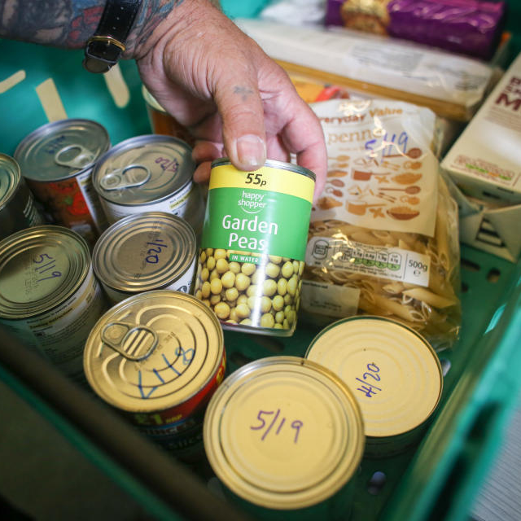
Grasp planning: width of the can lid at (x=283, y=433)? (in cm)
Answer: I'd put it at 7.7 cm.
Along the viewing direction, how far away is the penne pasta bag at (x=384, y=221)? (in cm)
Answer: I'd estimate 42.4 cm.
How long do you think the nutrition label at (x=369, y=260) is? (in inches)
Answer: Somewhere around 3.5 in.
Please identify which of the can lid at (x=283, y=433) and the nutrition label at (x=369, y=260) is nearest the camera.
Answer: The can lid is closer to the camera.
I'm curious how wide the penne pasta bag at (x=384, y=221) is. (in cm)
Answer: 11.2 cm or so.
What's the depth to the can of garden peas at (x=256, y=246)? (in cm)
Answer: Its depth is about 33.3 cm.
